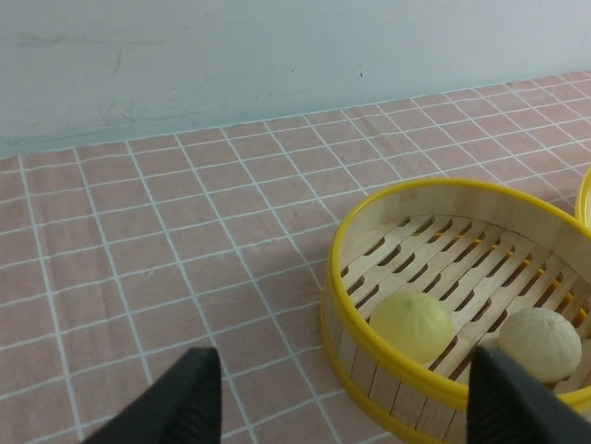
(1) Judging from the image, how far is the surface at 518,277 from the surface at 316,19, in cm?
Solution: approximately 35.6 cm
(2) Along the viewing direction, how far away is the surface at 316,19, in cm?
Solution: approximately 65.6 cm
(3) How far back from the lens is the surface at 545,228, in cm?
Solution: approximately 48.2 cm
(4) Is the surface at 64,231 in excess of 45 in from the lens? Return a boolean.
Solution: false
